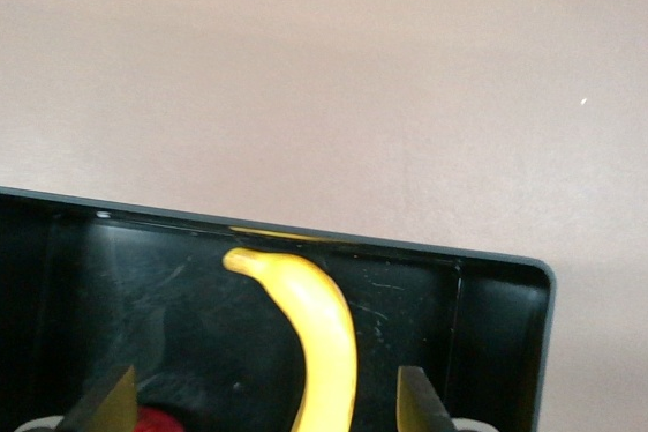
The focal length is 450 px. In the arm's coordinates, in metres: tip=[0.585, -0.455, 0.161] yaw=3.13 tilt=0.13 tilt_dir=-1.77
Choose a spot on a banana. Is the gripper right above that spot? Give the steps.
Banana: at (306, 293)
Where the gripper would land: (276, 318)
Offset right in the image ≈ 0.020 m
Offset up in the image ≈ 0.021 m
Image right, in the arm's axes = (cos(yaw), sin(yaw)) = (cos(3.13), sin(3.13)) = (-1.000, 0.012)
Image up, in the arm's axes = (-sin(yaw), cos(yaw)) = (-0.012, -1.000)
Move = offset right · image right + offset up · image up = 0.020 · (-1.000, 0.012) + 0.021 · (-0.012, -1.000) = (-0.020, -0.021) m
Goal = tip + move = (0.585, -0.455) + (-0.020, -0.021) = (0.565, -0.476) m
Length of the move = √((-0.020)² + (-0.021)²) = 0.029 m
Lined up (within 0.02 m)? 0.029 ≥ 0.02, so no
